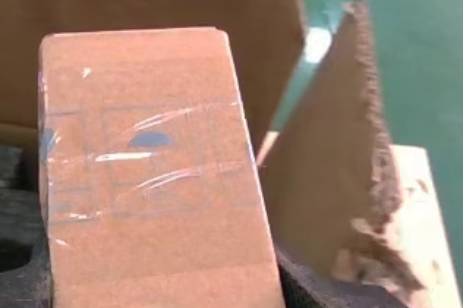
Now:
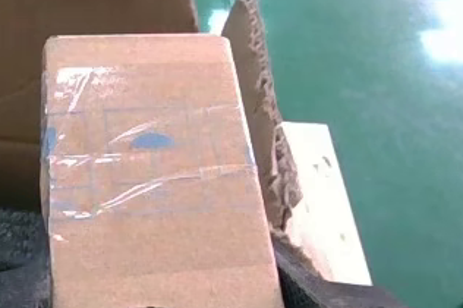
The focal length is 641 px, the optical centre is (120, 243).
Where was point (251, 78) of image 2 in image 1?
[355, 87]
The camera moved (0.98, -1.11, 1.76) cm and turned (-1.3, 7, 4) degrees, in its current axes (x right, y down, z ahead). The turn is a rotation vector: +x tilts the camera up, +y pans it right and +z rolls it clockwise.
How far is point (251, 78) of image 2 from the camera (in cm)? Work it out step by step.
Same point in image 1: (355, 87)
Lens distortion: small
Without the rotation = (355, 87) rotated by (1.3, -7, -4) degrees = (259, 64)
Disparity in y = 64 - 78 = -14 px
Pixels from centre = 64 - 243 = -179 px
Depth = (focal length * move down - pixels from centre * move ahead) / disparity = (641 * (-1.11) - (-179) * 1.76) / (-14) = (-711.51 - (-315.04)) / (-14) = -396.47 / (-14) = 28.3 cm
